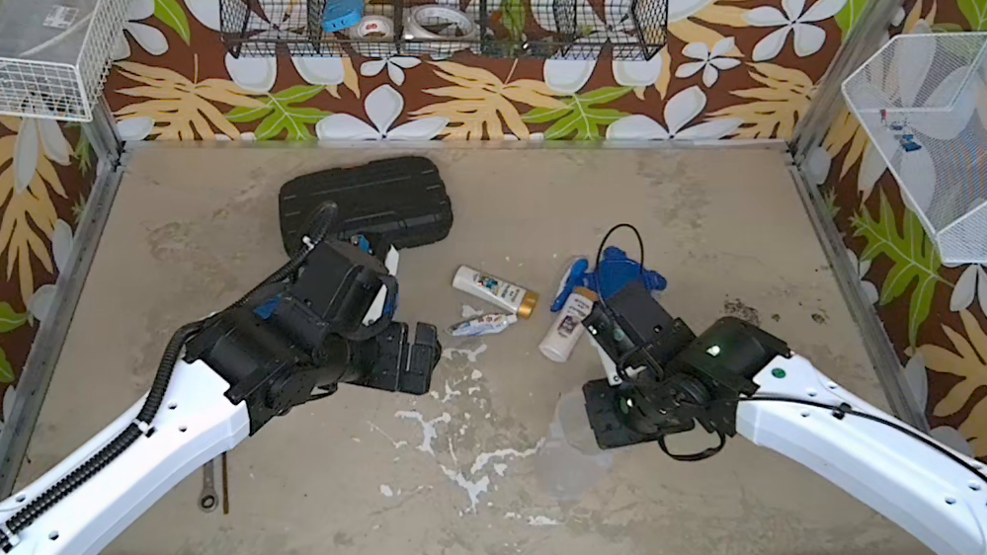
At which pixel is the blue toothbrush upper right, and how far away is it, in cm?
(577, 277), 105.6 cm
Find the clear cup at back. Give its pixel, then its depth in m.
(540, 197), 1.149 m
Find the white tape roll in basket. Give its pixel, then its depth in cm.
(435, 17), 100.3 cm
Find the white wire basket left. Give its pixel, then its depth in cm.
(33, 21), 87.1 cm
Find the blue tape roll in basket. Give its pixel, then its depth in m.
(344, 10), 0.978 m
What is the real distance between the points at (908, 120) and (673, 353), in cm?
65.0
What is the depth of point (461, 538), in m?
0.840
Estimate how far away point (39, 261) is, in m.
1.060
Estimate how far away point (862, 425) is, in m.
0.498
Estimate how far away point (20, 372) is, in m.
1.017
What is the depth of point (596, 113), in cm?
122.4
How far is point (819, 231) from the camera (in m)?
1.147
